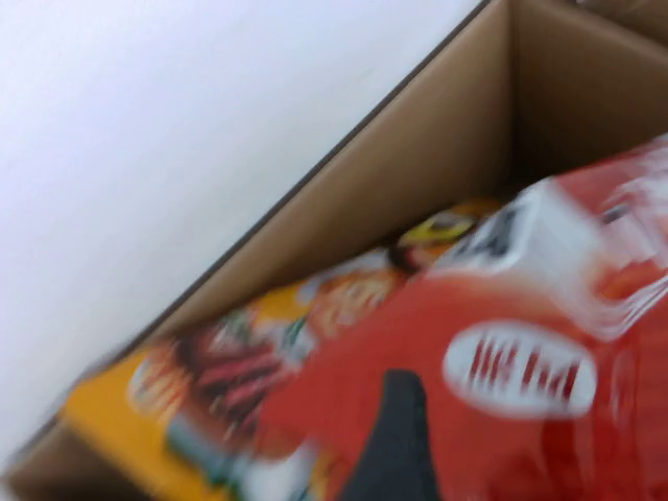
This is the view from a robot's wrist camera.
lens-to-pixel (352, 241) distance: 32.3 cm
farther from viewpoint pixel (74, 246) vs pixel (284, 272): pixel (284, 272)
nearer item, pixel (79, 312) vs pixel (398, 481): pixel (398, 481)
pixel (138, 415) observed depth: 23.0 cm
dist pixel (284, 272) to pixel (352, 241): 4.5 cm
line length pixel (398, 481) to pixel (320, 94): 20.3 cm
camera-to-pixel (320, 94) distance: 25.6 cm
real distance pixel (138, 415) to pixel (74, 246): 6.5 cm
